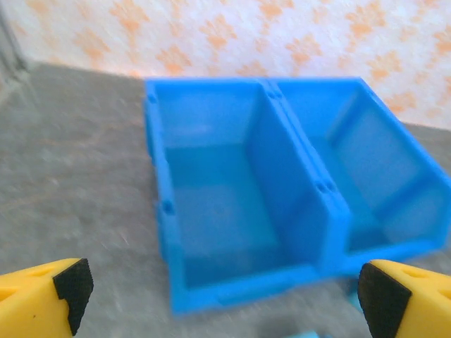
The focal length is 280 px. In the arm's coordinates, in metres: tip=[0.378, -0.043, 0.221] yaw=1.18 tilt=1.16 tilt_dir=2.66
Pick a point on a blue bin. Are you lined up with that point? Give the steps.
Blue bin: at (277, 198)
Where the gripper would land if lowered vertically: below the picture
Gap right in the picture ~ 0.095 m
Gap up in the picture ~ 0.150 m
Picture right, in the arm's axes = (cos(yaw), sin(yaw)) = (cos(1.18), sin(1.18)) = (0.381, 0.925)
Picture up, in the arm's axes = (-sin(yaw), cos(yaw)) = (-0.925, 0.381)
Move = gap right * picture right + gap up * picture up = 0.095 * (0.381, 0.925) + 0.150 * (-0.925, 0.381) = (-0.103, 0.145) m
New position = tip + move = (0.378, -0.043) + (-0.103, 0.145) = (0.275, 0.102) m
Distance to move = sqrt((-0.103)**2 + 0.145**2) = 0.178 m
Lined up (within 0.02 m)? 0.178 >= 0.02, so no
